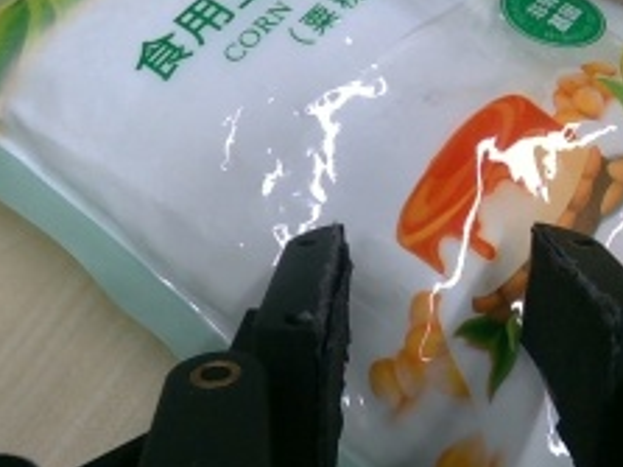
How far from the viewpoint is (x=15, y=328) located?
138mm

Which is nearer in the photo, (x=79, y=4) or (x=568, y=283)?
(x=568, y=283)

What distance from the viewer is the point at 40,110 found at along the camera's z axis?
0.117 metres

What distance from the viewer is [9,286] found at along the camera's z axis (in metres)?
0.143

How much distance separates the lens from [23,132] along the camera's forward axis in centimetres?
11.8

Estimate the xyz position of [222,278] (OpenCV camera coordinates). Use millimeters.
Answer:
(-14, 7, 103)

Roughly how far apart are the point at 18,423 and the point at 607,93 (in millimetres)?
131

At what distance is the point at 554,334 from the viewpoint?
0.259 feet

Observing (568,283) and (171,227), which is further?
(171,227)

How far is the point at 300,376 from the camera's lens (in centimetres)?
7.0

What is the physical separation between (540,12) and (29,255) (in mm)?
124

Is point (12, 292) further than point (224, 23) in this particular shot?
Yes

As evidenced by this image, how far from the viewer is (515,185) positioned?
97mm

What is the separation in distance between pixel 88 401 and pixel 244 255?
0.054 m

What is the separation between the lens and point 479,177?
97 mm

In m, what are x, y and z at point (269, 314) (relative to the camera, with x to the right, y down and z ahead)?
(-0.005, 0.010, 0.074)

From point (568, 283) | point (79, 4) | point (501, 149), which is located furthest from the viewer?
point (79, 4)

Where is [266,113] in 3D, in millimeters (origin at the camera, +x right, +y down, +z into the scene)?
(-7, -20, 105)

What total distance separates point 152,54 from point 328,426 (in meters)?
0.077

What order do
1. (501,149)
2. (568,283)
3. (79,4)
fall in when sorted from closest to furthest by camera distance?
(568,283)
(501,149)
(79,4)

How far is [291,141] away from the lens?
0.103 meters

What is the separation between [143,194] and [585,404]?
0.076 meters
